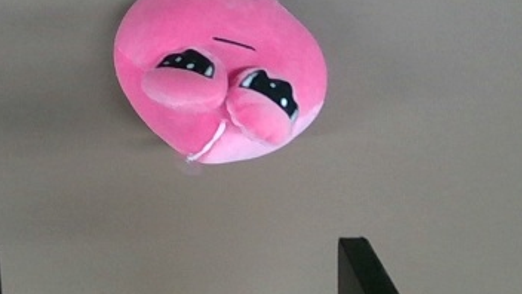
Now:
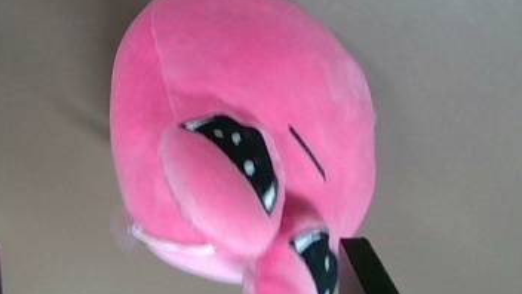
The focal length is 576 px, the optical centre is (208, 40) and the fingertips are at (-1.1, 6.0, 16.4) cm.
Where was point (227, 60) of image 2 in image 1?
[159, 30]
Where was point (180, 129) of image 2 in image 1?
[147, 74]
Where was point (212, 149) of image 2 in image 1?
[165, 69]
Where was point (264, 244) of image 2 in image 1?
[220, 93]
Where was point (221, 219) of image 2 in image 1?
[184, 93]
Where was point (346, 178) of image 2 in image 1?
[272, 43]
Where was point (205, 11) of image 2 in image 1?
[137, 17]
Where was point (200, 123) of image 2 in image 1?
[156, 65]
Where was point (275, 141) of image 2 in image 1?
[207, 48]
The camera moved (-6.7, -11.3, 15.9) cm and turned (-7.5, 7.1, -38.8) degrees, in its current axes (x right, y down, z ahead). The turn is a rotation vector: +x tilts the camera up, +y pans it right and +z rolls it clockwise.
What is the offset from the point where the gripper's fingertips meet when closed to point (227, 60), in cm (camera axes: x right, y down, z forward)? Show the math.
Same point in image 1: (159, 30)
Lens distortion: small
Without the rotation = (159, 30) rotated by (7.5, -7.1, 38.8) degrees = (133, -95)
Disparity in y = -95 - 60 = -155 px
Pixels from centre = -95 - 40 = -135 px
Depth = (focal length × move down - pixels from centre × move ahead) / disparity = (576 × (-11.3) - (-135) × 15.9) / (-155) = (-6508.8 - (-2146.5)) / (-155) = -4362.3 / (-155) = 28.1 cm
Right of the camera = (x - centre x) × depth / focal length = (227 - 208) × 28.1 / 576 = 0.9 cm
Down from the camera = (y - centre y) × depth / focal length = (60 - 40) × 28.1 / 576 = 1.0 cm
Offset = (right, down, depth) - fingertips = (0.9, 1.0, 28.1) - (-1.1, 6.0, 16.4) = (2.0, -5.0, 11.7) cm
Would the fingertips close on that exact spot? no
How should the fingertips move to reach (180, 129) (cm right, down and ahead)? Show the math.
Same point in image 1: (147, 74)
Lens distortion: small
Without the rotation = (147, 74) rotated by (7.5, -7.1, 38.8) degrees = (95, -67)
Disparity in y = -67 - 129 = -196 px
Pixels from centre = -67 - 40 = -107 px
Depth = (focal length × move down - pixels from centre × move ahead) / disparity = (576 × (-11.3) - (-107) × 15.9) / (-196) = (-6508.8 - (-1701.3)) / (-196) = -4807.5 / (-196) = 24.5 cm
Right of the camera = (x - centre x) × depth / focal length = (180 - 208) × 24.5 / 576 = -1.2 cm
Down from the camera = (y - centre y) × depth / focal length = (129 - 40) × 24.5 / 576 = 3.8 cm
Offset = (right, down, depth) - fingertips = (-1.2, 3.8, 24.5) - (-1.1, 6.0, 16.4) = (-0.1, -2.2, 8.1) cm
Would the fingertips close on that exact spot? no
